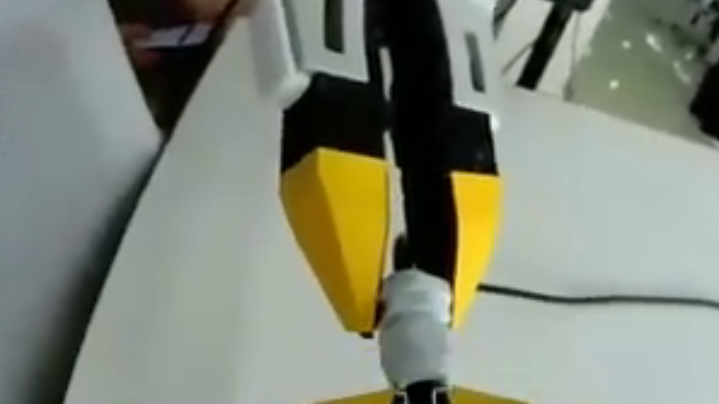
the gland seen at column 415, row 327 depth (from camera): 11.8 centimetres
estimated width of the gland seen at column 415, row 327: 1.8 centimetres
